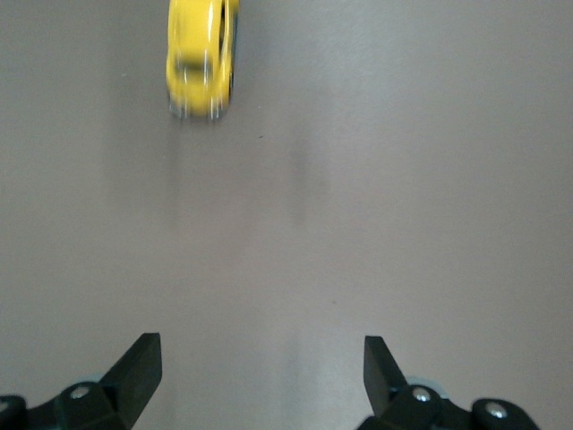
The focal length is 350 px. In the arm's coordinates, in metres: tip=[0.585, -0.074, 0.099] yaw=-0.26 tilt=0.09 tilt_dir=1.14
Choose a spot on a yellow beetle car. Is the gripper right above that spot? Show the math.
Yellow beetle car: at (201, 31)
Going straight down, the gripper lands at: (271, 290)
Offset right in the picture ≈ -0.036 m
Offset up in the picture ≈ 0.163 m
Picture right, in the arm's axes = (cos(yaw), sin(yaw)) = (cos(-0.26), sin(-0.26)) = (0.966, -0.257)
Picture up, in the arm's axes = (-sin(yaw), cos(yaw)) = (0.257, 0.966)
Move = offset right * picture right + offset up * picture up = -0.036 * (0.966, -0.257) + 0.163 * (0.257, 0.966) = (0.007, 0.167) m
Goal = tip + move = (0.585, -0.074) + (0.007, 0.167) = (0.592, 0.093) m
Length of the move = sqrt(0.007^2 + 0.167^2) = 0.167 m
Lined up (within 0.02 m)? 0.167 >= 0.02, so no
